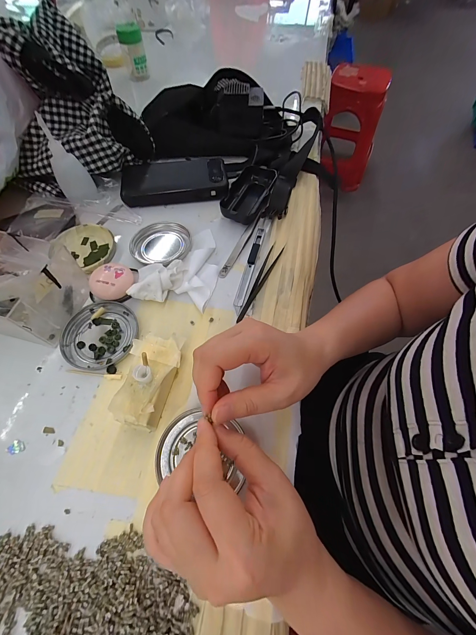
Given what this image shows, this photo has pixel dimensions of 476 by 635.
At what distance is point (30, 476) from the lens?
0.225m

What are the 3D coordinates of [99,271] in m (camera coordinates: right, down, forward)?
(-0.162, -0.054, 0.302)

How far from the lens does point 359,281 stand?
1742mm

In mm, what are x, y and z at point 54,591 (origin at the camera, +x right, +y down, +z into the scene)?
(-134, 199, 187)

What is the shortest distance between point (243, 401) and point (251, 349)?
1.48 inches

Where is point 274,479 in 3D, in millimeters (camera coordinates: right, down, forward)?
(24, 108, 174)

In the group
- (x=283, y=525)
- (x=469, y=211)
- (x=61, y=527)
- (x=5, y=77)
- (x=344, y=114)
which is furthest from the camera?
(x=469, y=211)

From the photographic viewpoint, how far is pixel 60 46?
371 millimetres

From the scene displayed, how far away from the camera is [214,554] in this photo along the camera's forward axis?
0.439ft

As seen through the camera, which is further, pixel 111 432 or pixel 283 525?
pixel 111 432

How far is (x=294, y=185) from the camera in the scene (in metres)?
0.396

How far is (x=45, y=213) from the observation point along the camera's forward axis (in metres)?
0.366

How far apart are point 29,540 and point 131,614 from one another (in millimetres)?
98

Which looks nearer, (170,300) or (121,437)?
(121,437)

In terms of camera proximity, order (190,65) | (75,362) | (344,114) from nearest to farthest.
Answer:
(75,362) < (190,65) < (344,114)

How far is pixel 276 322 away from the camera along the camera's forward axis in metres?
0.302

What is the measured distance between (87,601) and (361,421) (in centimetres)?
29.7

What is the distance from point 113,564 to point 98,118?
486 millimetres

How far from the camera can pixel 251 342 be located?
0.189 m

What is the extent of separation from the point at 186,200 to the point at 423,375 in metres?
0.367

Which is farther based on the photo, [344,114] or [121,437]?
[344,114]

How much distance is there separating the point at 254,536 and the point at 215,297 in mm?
228

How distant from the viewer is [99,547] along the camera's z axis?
20.1 cm
